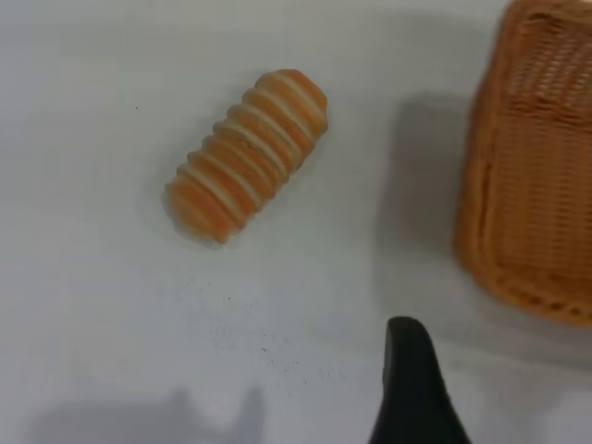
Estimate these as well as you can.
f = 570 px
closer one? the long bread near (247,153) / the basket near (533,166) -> long bread
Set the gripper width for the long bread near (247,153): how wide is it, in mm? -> 52
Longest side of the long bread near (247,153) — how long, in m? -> 0.115
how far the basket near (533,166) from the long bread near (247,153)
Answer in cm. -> 21.7
